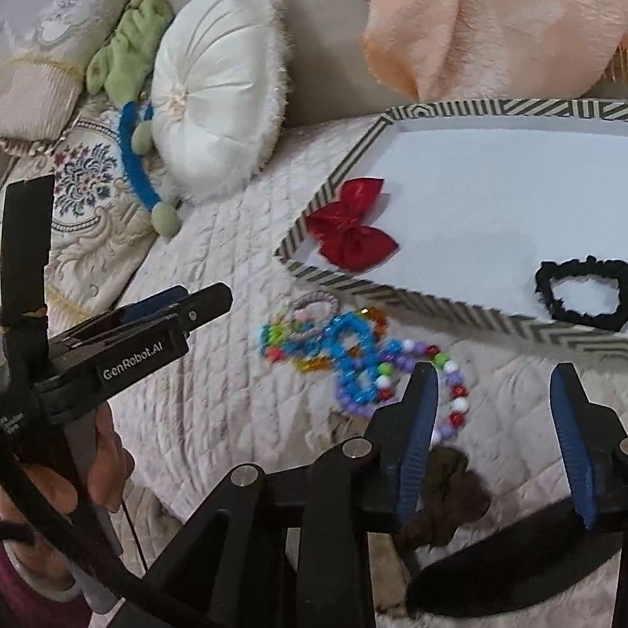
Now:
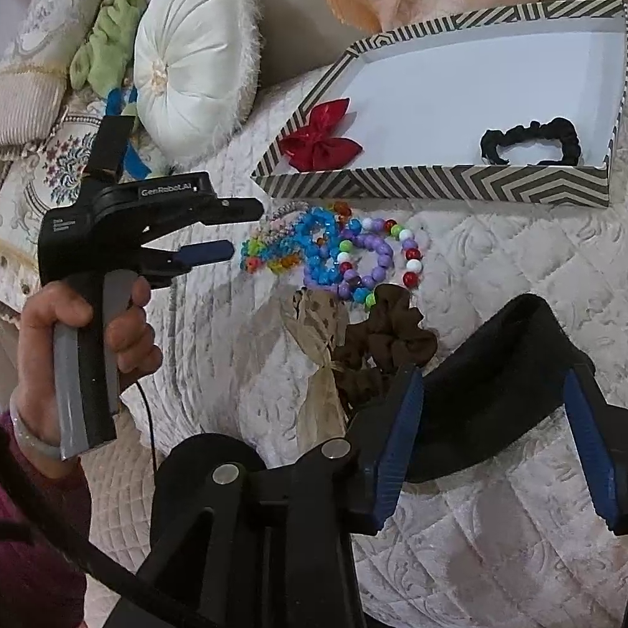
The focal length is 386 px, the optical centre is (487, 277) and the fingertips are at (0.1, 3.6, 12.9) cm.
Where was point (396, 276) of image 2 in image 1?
[439, 411]
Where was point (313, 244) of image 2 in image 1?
[346, 355]
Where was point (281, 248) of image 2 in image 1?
[306, 347]
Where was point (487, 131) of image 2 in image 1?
[542, 263]
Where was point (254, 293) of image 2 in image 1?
[277, 389]
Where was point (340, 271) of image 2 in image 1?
[379, 395]
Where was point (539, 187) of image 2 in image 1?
[597, 344]
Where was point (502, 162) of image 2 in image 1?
[557, 303]
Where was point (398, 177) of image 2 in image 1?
[446, 306]
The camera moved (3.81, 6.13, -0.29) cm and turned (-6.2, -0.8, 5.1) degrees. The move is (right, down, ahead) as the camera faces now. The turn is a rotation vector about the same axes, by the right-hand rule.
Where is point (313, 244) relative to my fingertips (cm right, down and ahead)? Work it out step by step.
Match in image 1: (346, 355)
Lens distortion: too large to triangulate
Estimated depth ≈ 26.8 cm
Right of the camera ≈ -13.1 cm
Down from the camera ≈ -2.5 cm
Offset = (right, down, depth) − fingertips = (-13.1, -2.5, 26.8) − (0.1, 3.6, 12.9) = (-13.2, -6.1, 13.9) cm
If I closed now, would that point be between the fingertips? no
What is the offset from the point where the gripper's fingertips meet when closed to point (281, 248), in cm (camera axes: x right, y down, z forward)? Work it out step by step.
Match in image 1: (306, 347)
Lens distortion: too large to triangulate
Estimated depth ≈ 28.8 cm
Right of the camera ≈ -17.2 cm
Down from the camera ≈ -2.4 cm
Offset = (right, down, depth) − fingertips = (-17.2, -2.4, 28.8) − (0.1, 3.6, 12.9) = (-17.3, -6.0, 15.9) cm
If I closed now, would that point be between the fingertips? no
